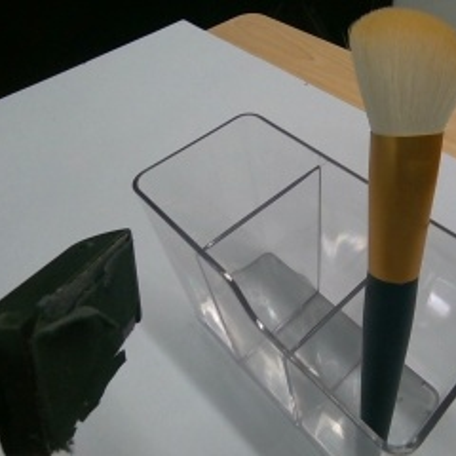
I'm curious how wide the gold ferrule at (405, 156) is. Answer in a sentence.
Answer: It measures about 1.7cm.
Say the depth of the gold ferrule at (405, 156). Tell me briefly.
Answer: 11.4cm or so.
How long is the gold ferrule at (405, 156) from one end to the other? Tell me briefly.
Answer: around 4.5cm
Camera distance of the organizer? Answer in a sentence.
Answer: The camera is 15.3cm from the organizer.
